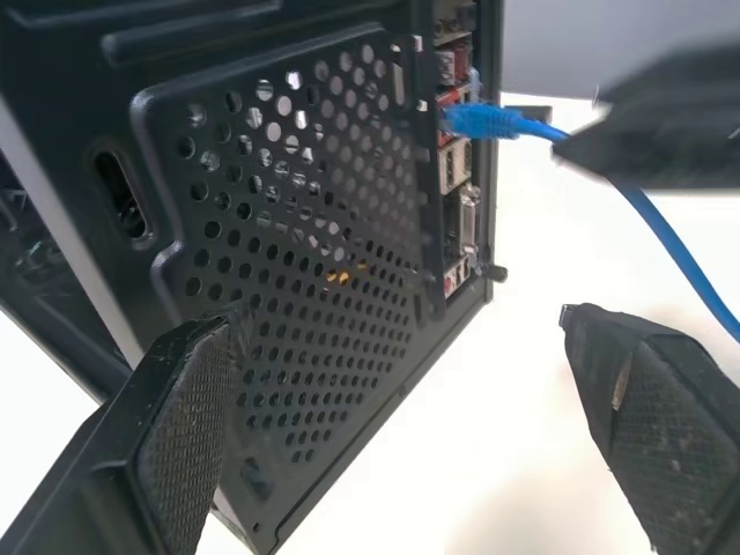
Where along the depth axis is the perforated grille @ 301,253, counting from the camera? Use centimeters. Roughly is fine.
Maybe 14 centimeters.
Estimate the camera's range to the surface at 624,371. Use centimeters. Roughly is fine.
I'd say 8 centimeters.
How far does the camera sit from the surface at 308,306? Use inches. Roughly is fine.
6 inches, roughly.
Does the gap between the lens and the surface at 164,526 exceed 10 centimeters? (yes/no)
No
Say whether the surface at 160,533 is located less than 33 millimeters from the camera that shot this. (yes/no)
No
